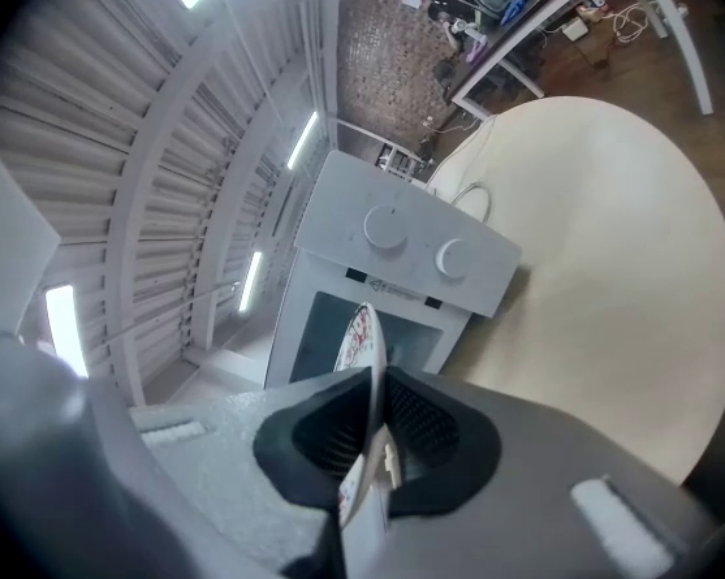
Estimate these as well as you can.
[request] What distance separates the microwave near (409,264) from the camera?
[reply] 0.181 m
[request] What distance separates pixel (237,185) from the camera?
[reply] 2.330 m
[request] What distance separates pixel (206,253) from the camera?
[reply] 2.496 m
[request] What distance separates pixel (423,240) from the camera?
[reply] 0.173 m
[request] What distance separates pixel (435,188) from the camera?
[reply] 0.569 m
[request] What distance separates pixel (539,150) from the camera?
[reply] 0.184 m
